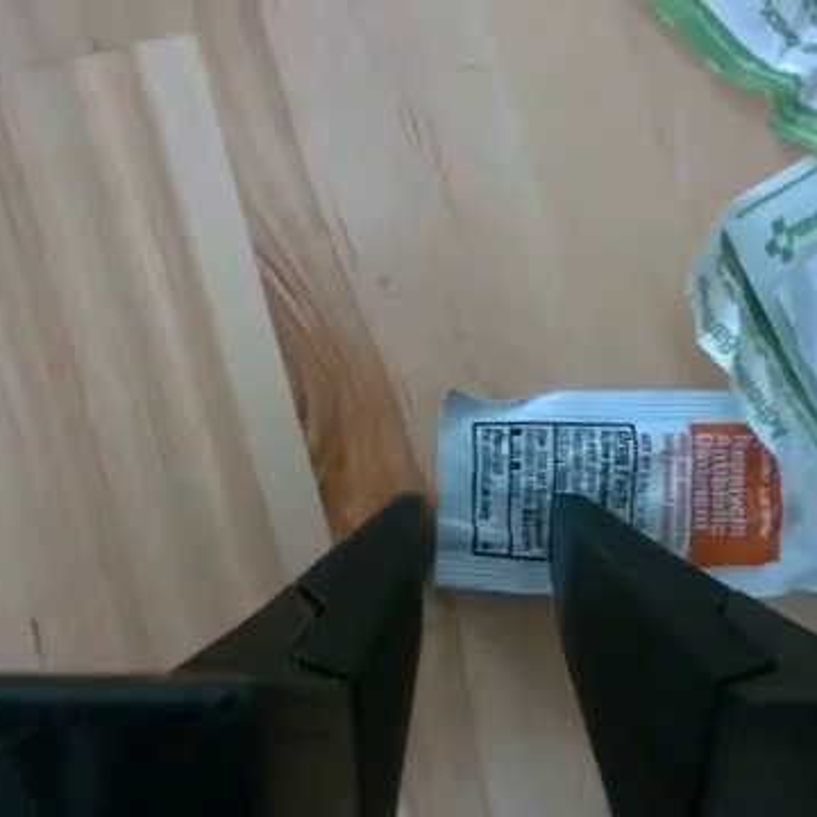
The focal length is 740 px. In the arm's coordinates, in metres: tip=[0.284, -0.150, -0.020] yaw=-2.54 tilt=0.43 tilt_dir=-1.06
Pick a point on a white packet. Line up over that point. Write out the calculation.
White packet: at (654, 452)
Going straight down, the gripper lands at: (492, 542)
Gap right in the picture ≈ 0.016 m
Gap up in the picture ≈ 0.013 m
Picture right, in the arm's axes = (cos(yaw), sin(yaw)) = (cos(-2.54), sin(-2.54)) = (-0.824, -0.566)
Picture up, in the arm's axes = (-sin(yaw), cos(yaw)) = (0.566, -0.824)
Move = gap right × picture right + gap up × picture up = 0.016 × (-0.824, -0.566) + 0.013 × (0.566, -0.824) = (-0.006, -0.020) m
Target = tip + move = (0.284, -0.150) + (-0.006, -0.020) = (0.278, -0.170) m
Distance to move = √((-0.006)² + (-0.020)²) = 0.021 m
Lined up to begin with (within 0.02 m)? 0.021 ≥ 0.02, so no
